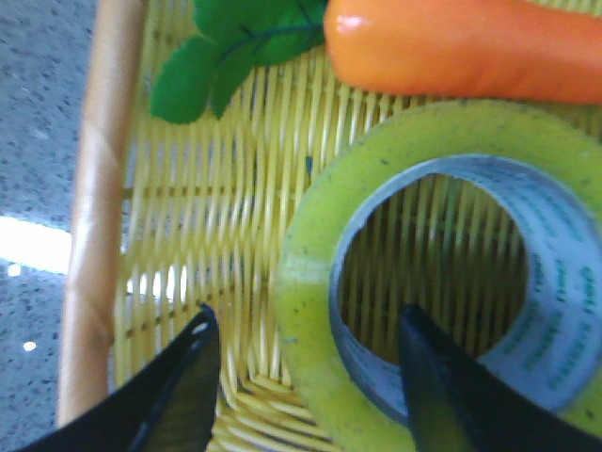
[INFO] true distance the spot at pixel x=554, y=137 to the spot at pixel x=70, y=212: 7.1 inches
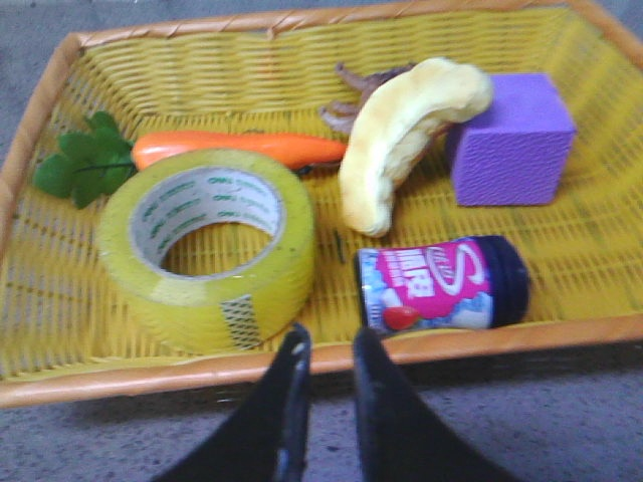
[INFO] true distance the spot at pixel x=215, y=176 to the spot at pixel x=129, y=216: 2.1 inches
